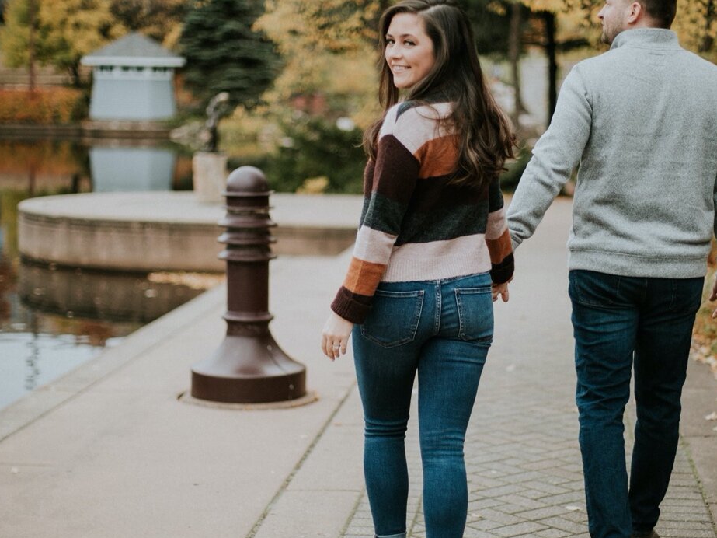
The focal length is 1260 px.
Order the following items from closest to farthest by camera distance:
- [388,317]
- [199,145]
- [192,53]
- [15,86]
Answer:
[388,317] → [199,145] → [192,53] → [15,86]

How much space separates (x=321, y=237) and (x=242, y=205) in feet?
28.9

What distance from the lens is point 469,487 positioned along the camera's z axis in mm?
5115

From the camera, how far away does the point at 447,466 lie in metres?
3.53

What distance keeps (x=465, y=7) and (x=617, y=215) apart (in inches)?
870

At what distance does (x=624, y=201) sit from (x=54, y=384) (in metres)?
4.54

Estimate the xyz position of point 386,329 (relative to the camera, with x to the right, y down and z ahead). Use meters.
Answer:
(0.08, 0.17, 3.48)

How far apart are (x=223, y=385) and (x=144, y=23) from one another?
5327cm

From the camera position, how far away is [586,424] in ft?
12.7

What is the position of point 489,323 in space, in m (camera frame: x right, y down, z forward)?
(0.37, 0.16, 3.54)

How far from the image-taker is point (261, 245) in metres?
6.80

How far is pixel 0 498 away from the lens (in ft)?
16.5

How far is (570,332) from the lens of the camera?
874cm

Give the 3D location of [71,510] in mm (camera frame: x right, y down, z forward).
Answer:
(-1095, 923, 4855)

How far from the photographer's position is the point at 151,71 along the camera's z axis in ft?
185

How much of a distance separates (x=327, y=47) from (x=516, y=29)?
450 centimetres

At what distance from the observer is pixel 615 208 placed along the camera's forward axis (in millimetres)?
3734

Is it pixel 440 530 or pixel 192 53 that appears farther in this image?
pixel 192 53

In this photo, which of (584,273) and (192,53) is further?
(192,53)

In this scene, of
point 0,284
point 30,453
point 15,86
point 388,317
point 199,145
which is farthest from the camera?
point 15,86

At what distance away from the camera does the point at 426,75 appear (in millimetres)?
3429

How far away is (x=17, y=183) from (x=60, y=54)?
31.7 m

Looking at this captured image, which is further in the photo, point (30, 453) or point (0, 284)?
point (0, 284)
